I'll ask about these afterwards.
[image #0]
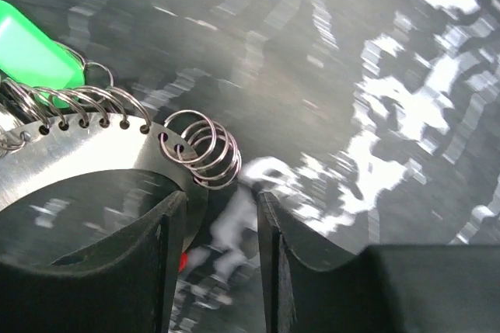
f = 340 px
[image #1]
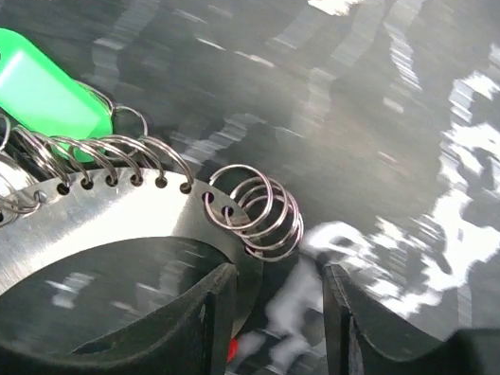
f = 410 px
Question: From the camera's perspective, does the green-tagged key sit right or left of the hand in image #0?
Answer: Left

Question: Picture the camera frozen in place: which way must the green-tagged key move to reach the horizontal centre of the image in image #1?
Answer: Right

